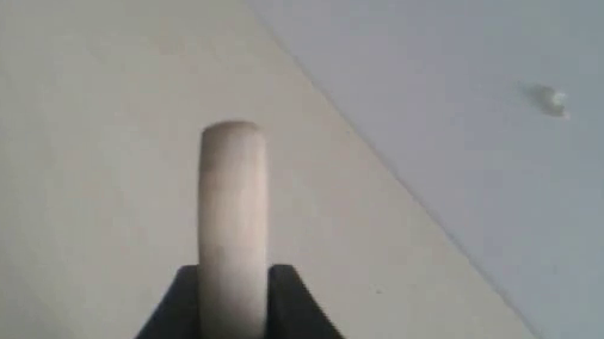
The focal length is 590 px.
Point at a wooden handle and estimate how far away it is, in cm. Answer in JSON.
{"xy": [233, 146], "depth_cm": 9.0}
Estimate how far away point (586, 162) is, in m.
0.38
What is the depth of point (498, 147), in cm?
41.8
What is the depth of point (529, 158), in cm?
40.5
